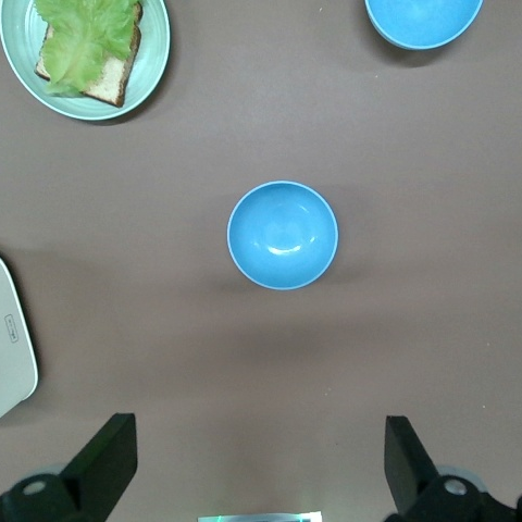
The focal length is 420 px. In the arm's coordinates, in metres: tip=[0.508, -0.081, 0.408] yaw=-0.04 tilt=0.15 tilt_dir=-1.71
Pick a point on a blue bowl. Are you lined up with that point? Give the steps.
Blue bowl: at (282, 225)
Going straight down, the gripper lands at: (285, 241)
Error right in the picture ≈ -0.004 m
Error up in the picture ≈ 0.021 m
Picture right, in the arm's axes = (cos(yaw), sin(yaw)) = (cos(-0.04), sin(-0.04)) = (0.999, -0.040)
Picture up, in the arm's axes = (-sin(yaw), cos(yaw)) = (0.040, 0.999)
Move = error right × picture right + error up × picture up = -0.004 × (0.999, -0.040) + 0.021 × (0.040, 0.999) = (-0.003, 0.021) m
Target = tip + move = (0.508, -0.081) + (-0.003, 0.021) = (0.505, -0.060) m
Length of the move = √((-0.003)² + 0.021²) = 0.021 m
Lined up (within 0.02 m)? 0.021 ≥ 0.02, so no
